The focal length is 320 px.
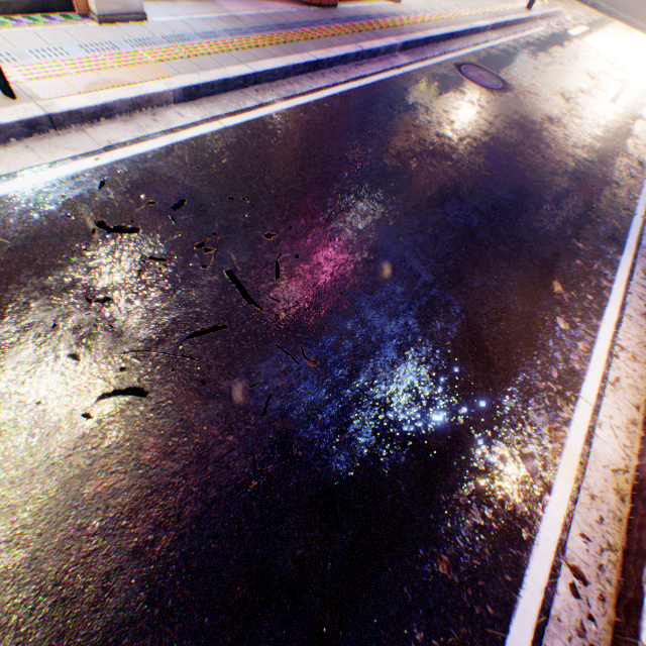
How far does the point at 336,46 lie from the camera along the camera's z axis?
591cm

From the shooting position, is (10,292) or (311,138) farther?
(311,138)

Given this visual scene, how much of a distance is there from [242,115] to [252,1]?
3.77 meters

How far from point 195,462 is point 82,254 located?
1981mm

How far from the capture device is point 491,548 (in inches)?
87.7

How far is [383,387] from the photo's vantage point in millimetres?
2691

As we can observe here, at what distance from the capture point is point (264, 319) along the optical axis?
277cm

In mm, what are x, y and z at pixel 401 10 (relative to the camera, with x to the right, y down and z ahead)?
(2000, -7987, 8258)

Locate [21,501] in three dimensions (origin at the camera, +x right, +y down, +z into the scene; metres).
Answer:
(-1.68, 0.99, 1.80)

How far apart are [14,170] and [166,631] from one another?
3.86 m

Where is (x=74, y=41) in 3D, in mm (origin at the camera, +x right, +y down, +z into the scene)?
(-3063, -3461, 3977)

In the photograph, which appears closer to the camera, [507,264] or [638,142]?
[507,264]

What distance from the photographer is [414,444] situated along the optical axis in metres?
2.49

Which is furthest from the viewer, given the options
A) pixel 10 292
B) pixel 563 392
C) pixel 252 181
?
pixel 252 181

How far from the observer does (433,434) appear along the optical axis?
2572 millimetres

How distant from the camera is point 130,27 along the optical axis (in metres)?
4.50

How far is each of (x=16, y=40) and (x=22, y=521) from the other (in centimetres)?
510

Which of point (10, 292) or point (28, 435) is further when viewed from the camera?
point (10, 292)

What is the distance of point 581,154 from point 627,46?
15.3m

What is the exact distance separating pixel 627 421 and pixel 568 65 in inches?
498

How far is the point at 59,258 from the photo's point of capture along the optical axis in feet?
8.61

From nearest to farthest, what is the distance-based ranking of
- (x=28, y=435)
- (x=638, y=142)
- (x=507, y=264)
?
(x=28, y=435) → (x=507, y=264) → (x=638, y=142)

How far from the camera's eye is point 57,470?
190 cm
